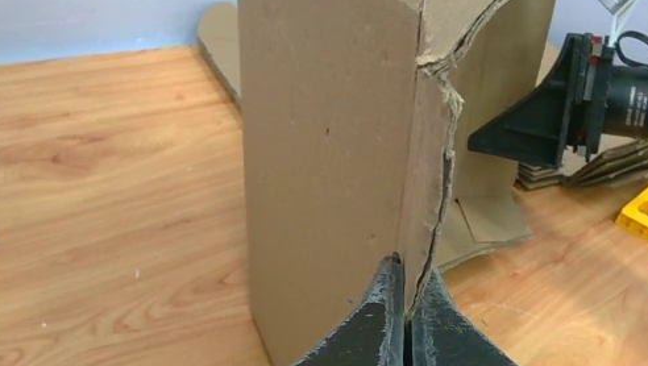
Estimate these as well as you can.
Along the camera's viewing axis, the point at [311, 271] is 24.9 centimeters out.
The point at [465, 21] appears at a camera distance of 11.0 centimeters.
The distance from the camera to the point at [582, 109] is 40.2 centimeters.
